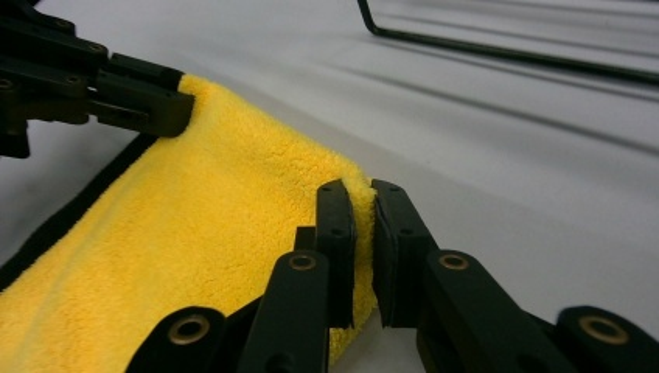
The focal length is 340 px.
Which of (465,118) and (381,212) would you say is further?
(465,118)

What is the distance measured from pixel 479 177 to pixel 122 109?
149mm

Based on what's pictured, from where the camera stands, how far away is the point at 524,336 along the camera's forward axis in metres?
0.049

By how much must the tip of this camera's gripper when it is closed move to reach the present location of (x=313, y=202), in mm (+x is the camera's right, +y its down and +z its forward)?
(-14, -3, 1)

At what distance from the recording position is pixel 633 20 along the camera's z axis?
129 mm

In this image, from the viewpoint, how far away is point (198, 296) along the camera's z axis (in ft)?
0.381

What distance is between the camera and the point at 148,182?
6.33 inches

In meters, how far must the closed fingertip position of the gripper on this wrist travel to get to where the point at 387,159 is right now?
0.037

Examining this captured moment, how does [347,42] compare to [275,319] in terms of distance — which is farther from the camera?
[347,42]

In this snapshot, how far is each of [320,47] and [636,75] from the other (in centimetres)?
13.5

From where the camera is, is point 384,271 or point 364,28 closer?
point 384,271

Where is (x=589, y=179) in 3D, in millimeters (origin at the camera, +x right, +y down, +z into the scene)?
(87, -3, 111)

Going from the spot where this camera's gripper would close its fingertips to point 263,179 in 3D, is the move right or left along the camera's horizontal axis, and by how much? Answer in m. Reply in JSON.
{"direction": "left", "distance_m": 0.034}

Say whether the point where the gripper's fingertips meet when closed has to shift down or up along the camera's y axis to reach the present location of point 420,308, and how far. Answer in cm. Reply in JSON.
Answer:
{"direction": "down", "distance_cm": 1.9}

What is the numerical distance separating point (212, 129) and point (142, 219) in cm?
5.0

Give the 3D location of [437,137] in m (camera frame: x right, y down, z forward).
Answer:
(0.044, -0.020, 0.136)

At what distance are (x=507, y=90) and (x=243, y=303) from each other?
5.02 inches

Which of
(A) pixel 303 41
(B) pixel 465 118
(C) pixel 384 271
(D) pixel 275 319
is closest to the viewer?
(D) pixel 275 319

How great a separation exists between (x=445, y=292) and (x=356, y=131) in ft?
0.332

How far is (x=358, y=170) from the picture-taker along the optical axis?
0.106 meters

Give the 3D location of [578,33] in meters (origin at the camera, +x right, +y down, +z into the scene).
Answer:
(0.101, -0.062, 0.134)

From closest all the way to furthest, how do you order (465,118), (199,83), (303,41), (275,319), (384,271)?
(275,319) → (384,271) → (465,118) → (199,83) → (303,41)

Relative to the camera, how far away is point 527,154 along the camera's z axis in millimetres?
121

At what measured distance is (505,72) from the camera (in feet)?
0.453

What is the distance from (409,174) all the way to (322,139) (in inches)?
1.76

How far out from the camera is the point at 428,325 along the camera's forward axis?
0.072 metres

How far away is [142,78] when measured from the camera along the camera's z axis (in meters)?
0.160
